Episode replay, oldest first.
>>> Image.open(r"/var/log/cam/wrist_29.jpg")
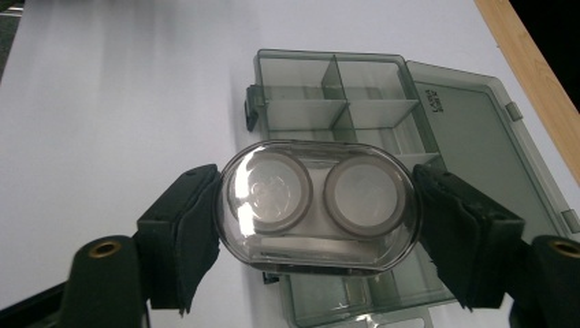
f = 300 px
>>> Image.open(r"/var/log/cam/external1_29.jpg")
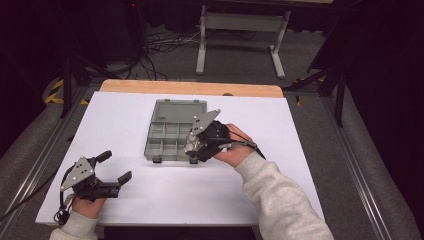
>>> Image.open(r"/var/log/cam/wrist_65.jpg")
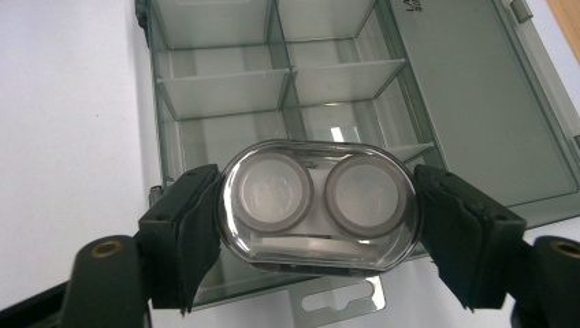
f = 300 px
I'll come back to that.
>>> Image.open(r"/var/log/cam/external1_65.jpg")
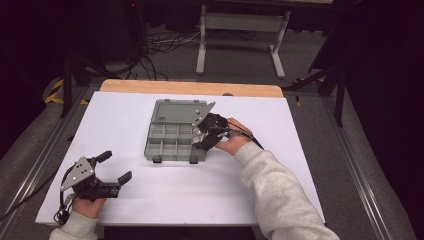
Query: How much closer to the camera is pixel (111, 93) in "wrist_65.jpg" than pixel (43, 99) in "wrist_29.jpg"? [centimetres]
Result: 5.0 centimetres.
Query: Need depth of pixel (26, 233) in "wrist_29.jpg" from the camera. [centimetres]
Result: ~18.5 centimetres.
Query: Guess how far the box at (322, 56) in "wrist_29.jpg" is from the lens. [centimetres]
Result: ~24.4 centimetres.
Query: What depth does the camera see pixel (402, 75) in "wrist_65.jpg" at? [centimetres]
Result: ~16.3 centimetres.
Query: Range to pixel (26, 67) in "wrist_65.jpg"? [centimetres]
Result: ~16.8 centimetres.
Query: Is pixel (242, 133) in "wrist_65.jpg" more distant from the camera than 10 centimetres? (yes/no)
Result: Yes.
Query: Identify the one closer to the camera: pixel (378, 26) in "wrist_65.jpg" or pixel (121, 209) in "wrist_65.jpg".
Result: Pixel (121, 209) in "wrist_65.jpg".
